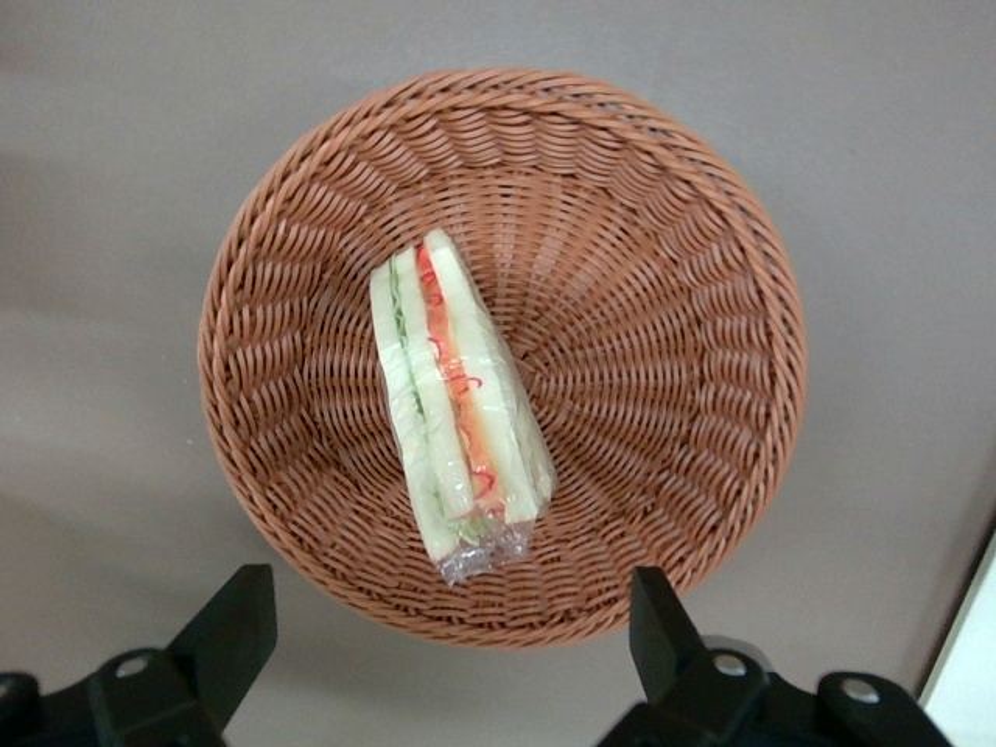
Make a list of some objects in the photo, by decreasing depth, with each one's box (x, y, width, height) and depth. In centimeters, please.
brown wicker basket: [199, 68, 607, 579]; 31.4 cm
wrapped sandwich: [370, 230, 186, 354]; 23.5 cm

